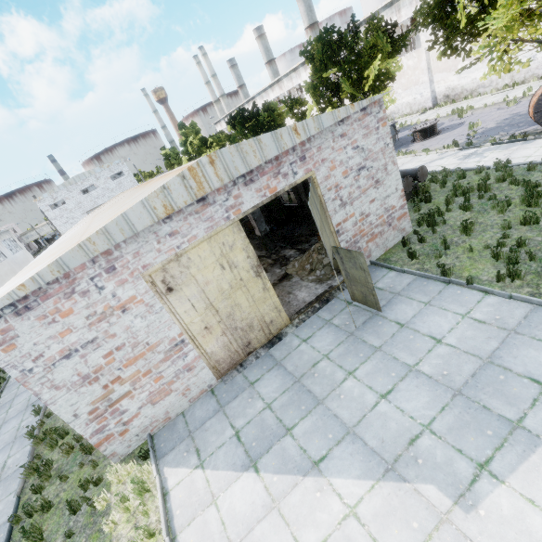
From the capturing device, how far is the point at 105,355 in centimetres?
729

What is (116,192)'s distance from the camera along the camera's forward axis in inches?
2528

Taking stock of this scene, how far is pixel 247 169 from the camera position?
25.6 feet

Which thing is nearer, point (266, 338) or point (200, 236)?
point (200, 236)

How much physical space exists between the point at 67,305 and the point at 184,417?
4346mm

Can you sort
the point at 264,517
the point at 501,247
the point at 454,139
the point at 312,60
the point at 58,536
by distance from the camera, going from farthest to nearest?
1. the point at 454,139
2. the point at 312,60
3. the point at 501,247
4. the point at 58,536
5. the point at 264,517

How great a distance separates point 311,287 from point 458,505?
295 inches

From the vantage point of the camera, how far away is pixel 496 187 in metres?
11.9

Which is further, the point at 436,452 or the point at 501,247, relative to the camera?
the point at 501,247

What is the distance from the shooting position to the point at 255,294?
353 inches

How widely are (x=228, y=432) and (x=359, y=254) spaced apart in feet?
18.3

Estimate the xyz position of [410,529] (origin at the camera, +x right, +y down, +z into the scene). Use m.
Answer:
(2.12, 3.93, 4.45)

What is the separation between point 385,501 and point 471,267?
674 cm

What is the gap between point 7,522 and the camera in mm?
7506

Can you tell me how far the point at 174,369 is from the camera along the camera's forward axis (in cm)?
823

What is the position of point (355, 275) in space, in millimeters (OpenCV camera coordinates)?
(2398, 123, 8423)

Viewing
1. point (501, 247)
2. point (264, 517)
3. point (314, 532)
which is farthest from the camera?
point (501, 247)

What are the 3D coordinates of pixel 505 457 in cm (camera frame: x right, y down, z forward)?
(375, 298, 472)

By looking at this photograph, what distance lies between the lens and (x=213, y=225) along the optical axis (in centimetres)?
794

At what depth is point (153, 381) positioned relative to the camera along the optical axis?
26.3 feet

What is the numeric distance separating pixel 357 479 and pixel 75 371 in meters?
6.62

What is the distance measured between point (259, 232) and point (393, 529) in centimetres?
1261
